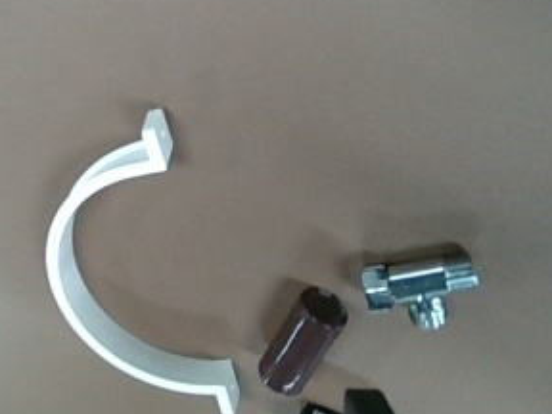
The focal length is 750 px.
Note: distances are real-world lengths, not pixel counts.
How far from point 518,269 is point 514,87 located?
105mm

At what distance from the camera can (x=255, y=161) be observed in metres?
0.402

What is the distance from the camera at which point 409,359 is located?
461mm

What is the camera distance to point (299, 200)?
0.412m

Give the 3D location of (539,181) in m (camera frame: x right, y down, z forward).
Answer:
(0.130, -0.014, 0.393)

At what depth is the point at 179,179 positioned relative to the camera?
41.2cm

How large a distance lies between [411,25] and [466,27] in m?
0.025

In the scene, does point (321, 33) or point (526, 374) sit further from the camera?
point (526, 374)

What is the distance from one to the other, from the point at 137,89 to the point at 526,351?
0.866ft

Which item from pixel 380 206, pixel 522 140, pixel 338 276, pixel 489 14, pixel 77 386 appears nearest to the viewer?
pixel 489 14

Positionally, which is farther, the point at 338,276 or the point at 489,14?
the point at 338,276

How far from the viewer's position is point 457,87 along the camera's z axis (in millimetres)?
371

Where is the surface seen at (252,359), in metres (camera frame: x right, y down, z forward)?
(-0.016, 0.094, 0.473)

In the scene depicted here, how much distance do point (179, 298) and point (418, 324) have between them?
13.9cm

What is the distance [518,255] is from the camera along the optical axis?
417mm

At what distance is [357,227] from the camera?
16.41 inches

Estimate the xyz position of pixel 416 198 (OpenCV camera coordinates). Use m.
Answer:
(0.072, -0.005, 0.405)

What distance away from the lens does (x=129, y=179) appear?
415mm

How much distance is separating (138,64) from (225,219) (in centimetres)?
10.1

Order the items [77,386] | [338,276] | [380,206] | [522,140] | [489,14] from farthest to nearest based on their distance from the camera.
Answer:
[77,386], [338,276], [380,206], [522,140], [489,14]

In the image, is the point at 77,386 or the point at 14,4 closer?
the point at 14,4

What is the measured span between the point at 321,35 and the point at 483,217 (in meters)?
0.131

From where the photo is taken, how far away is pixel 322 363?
0.469m
